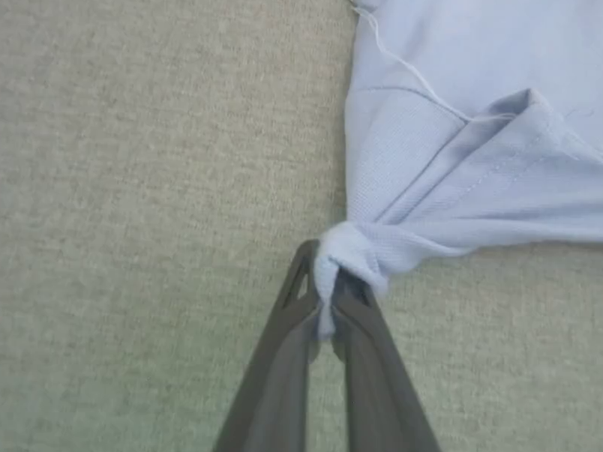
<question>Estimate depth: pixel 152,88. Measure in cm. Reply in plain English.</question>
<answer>The range from the camera to pixel 152,88 is 14.3cm.</answer>
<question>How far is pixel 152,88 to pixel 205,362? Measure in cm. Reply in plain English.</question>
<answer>A string stretched from pixel 152,88 to pixel 205,362 would measure 10.4cm.</answer>
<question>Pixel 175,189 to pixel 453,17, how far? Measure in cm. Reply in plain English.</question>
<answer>The distance from pixel 175,189 to pixel 453,17 is 14.6cm.</answer>
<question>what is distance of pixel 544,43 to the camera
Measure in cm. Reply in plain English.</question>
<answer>The z-distance from the camera to pixel 544,43 is 17.3cm.</answer>
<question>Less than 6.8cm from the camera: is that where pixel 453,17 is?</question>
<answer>No</answer>
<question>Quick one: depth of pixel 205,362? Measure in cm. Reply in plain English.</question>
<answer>The estimated depth of pixel 205,362 from the camera is 11.7cm.</answer>
